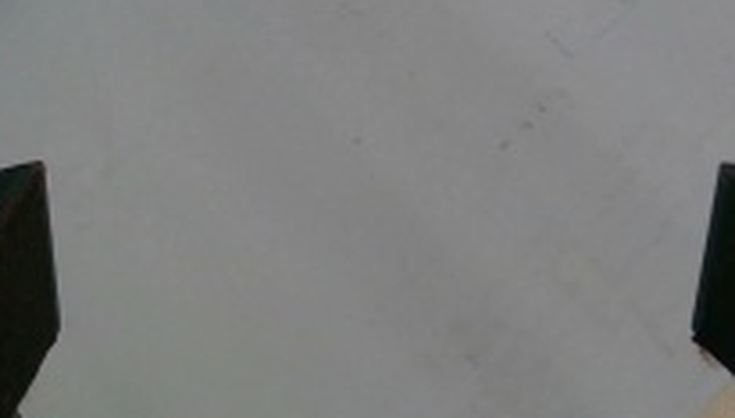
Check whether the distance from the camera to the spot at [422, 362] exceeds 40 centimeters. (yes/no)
no

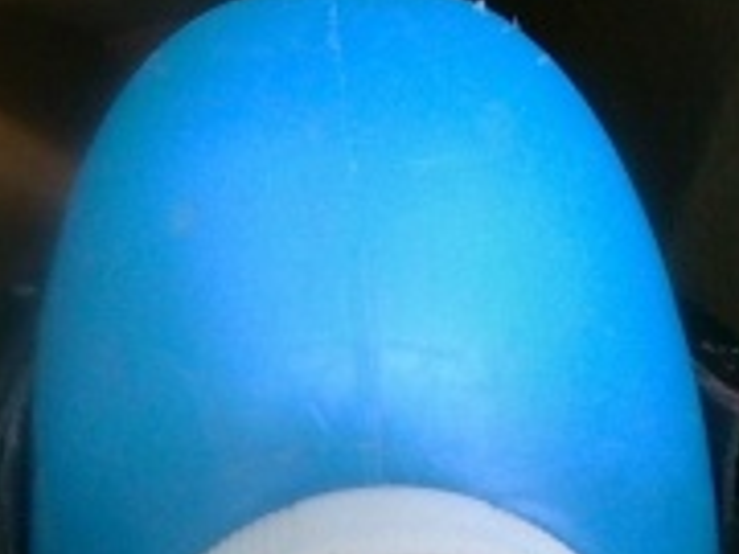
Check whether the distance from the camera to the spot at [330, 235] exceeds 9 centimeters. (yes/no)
no

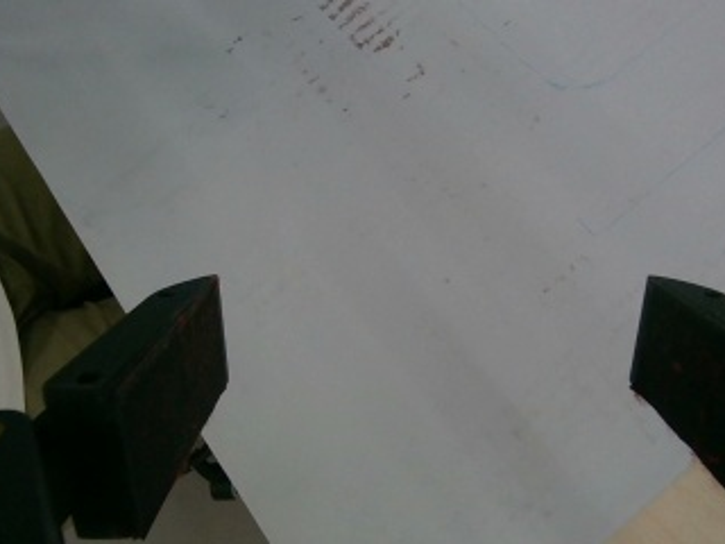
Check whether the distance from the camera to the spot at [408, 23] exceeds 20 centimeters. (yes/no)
yes

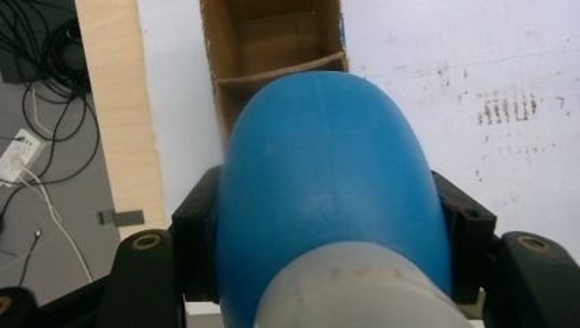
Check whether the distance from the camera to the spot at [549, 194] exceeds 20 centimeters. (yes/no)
yes

